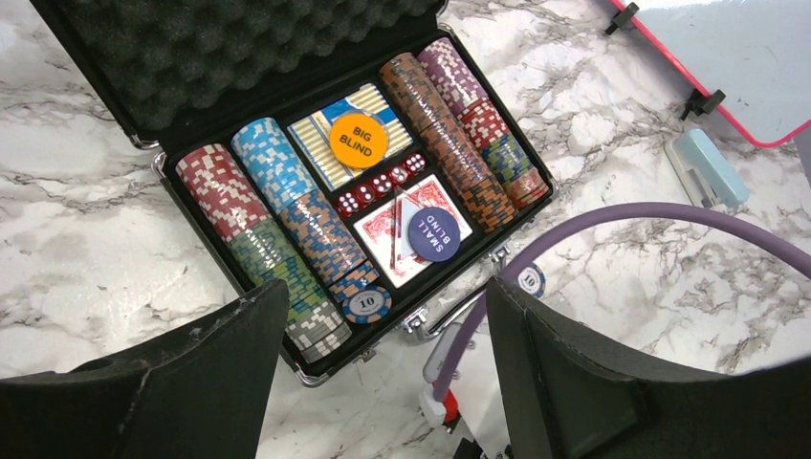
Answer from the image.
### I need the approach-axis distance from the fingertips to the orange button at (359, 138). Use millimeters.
203 mm.

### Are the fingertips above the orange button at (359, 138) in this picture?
No.

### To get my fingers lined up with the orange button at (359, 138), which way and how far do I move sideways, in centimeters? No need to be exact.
Left 3 cm.

